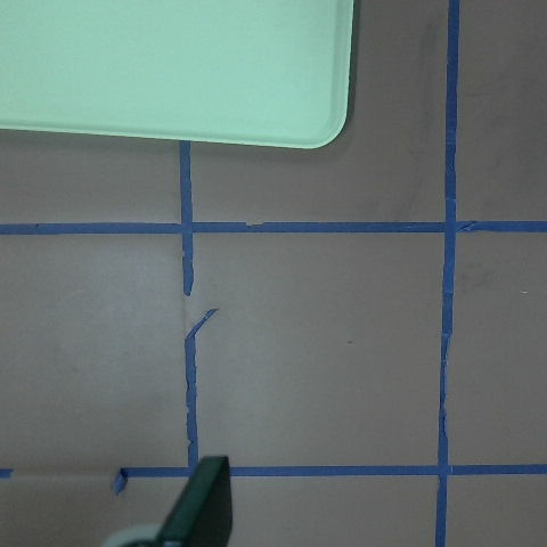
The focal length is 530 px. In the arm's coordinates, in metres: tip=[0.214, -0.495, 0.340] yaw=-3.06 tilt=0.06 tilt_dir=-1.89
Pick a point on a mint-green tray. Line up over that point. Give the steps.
Mint-green tray: pixel (221, 71)
Going straight down, the gripper lands at: (356, 321)
Gap right in the image: about -0.113 m
Gap up in the image: about 0.224 m
Image right, in the arm's axes = (cos(yaw), sin(yaw)) = (cos(-3.06), sin(-3.06)) = (-0.997, -0.082)
Image up, in the arm's axes = (-sin(yaw), cos(yaw)) = (0.082, -0.997)
Move = gap right * image right + gap up * image up = -0.113 * (-0.997, -0.082) + 0.224 * (0.082, -0.997) = (0.131, -0.214) m
Goal = tip + move = (0.214, -0.495) + (0.131, -0.214) = (0.345, -0.709) m
Distance to move = sqrt(0.131^2 + (-0.214)^2) = 0.251 m
Lined up already (within 0.02 m)? 0.251 >= 0.02, so no
